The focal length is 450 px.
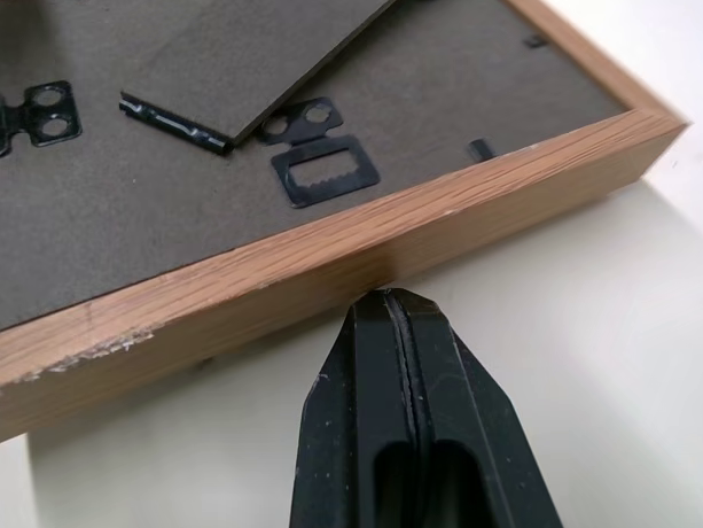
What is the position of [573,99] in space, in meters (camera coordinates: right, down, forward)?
(0.058, -0.043, 0.117)

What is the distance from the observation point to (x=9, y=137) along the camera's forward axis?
0.338 ft

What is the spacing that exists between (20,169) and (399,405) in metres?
0.10

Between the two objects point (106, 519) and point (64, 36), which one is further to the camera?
point (64, 36)

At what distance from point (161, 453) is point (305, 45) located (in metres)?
0.10

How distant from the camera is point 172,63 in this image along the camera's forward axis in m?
0.11

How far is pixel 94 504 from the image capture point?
0.09 metres

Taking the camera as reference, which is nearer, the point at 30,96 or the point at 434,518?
the point at 434,518

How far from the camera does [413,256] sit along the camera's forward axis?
3.81 inches

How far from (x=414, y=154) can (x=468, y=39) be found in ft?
0.17

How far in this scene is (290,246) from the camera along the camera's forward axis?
3.33 inches

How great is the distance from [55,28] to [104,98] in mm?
41

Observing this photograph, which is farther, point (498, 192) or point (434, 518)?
point (498, 192)

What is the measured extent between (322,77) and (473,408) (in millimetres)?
94

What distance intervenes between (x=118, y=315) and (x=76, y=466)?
0.04 metres

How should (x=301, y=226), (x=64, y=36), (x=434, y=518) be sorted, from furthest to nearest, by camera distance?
1. (x=64, y=36)
2. (x=301, y=226)
3. (x=434, y=518)

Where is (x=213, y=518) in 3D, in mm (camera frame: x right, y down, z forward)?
(-27, 50, 88)

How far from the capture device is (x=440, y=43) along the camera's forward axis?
5.10 inches

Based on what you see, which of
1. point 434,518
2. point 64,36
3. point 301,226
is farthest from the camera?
point 64,36

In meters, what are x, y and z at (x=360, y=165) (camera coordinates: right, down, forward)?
(0.002, -0.022, 0.102)

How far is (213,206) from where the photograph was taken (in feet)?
0.30

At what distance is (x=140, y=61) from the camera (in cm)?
11.9

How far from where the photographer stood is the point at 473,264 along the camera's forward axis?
0.12 m
